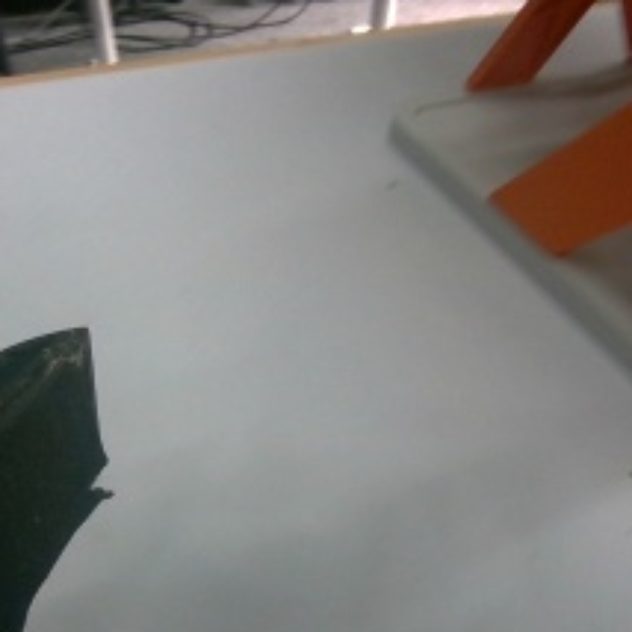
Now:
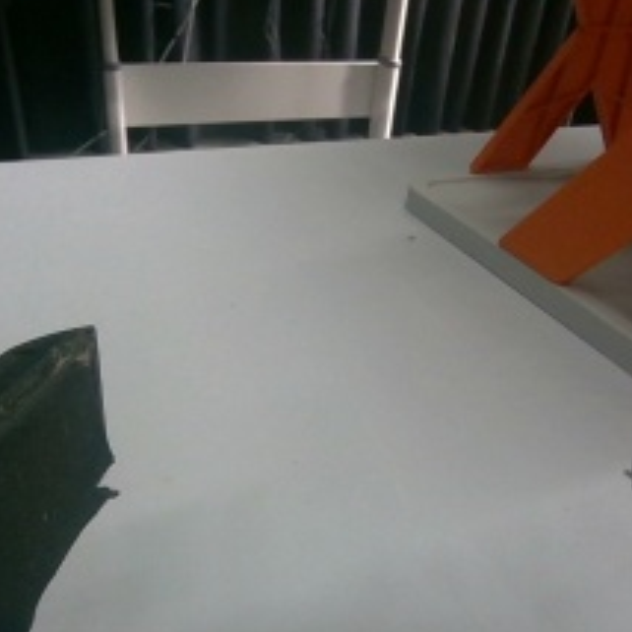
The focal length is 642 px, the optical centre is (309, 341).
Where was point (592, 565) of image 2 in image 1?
[555, 629]
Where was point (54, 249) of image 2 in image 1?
out of view
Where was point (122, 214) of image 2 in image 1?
[67, 165]
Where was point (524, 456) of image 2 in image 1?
[494, 487]
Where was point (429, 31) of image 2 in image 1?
out of view
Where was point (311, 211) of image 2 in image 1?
[282, 150]
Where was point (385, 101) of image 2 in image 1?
out of view
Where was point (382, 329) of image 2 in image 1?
[351, 317]
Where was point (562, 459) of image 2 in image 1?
[536, 489]
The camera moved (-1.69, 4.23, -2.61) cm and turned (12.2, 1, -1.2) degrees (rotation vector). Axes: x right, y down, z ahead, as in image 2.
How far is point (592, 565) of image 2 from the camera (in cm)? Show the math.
In image 1: (555, 629)
Lens distortion: small
With the camera's turn undone = (555, 629) rotated by (-12.2, -1, 1.2) degrees = (566, 817)
Disparity in y = 817 - 565 = 252 px
Pixels from centre = 817 - 341 = 476 px
Depth = (focal length * move down - pixels from centre * move ahead) / disparity = (642 * 4.23 - 476 * (-2.61)) / 252 = (2715.66 - (-1242.36)) / 252 = 3958.02 / 252 = 15.7 cm
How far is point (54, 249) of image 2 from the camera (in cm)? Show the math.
In image 1: out of view, so can't triangulate
Depth ~ 26.8 cm
